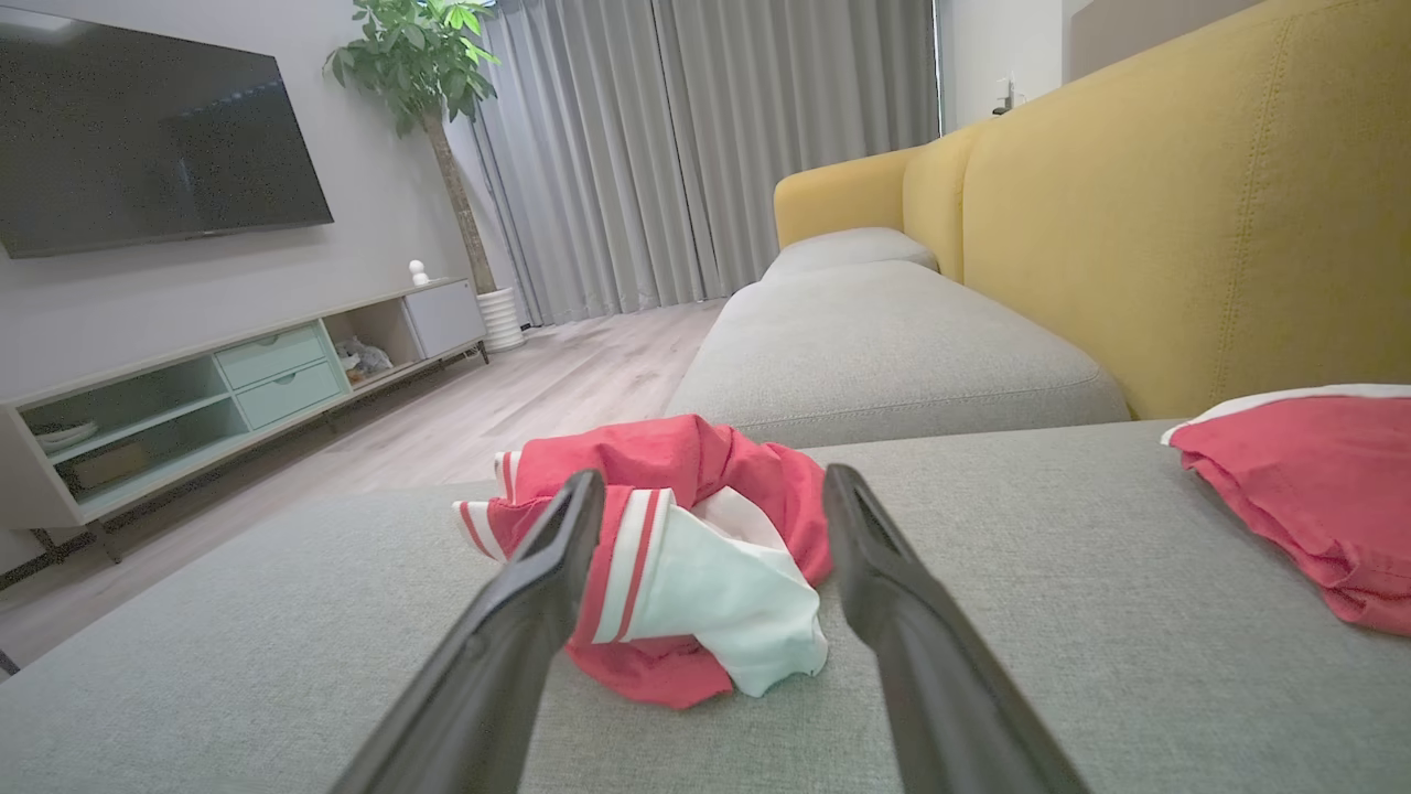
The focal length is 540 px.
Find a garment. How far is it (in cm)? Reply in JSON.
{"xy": [698, 619], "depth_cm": 21.5}
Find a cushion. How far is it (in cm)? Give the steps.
Pixel: (854, 354)
Edges: (689, 367), (1056, 337)
Apparent size = sqrt((1056 - 689)**2 + (367 - 337)**2) = 368 px
Physical size ~ 51.5 cm
Distance = focal length * physical size / apparent size = 540 * 51.5 / 368 = 75.6 cm
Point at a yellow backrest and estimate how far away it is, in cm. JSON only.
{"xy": [1177, 213], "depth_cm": 52.0}
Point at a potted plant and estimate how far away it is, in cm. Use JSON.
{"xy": [413, 58], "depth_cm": 268.1}
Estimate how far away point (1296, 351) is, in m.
0.467
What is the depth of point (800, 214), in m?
2.725
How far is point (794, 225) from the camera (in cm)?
276.4
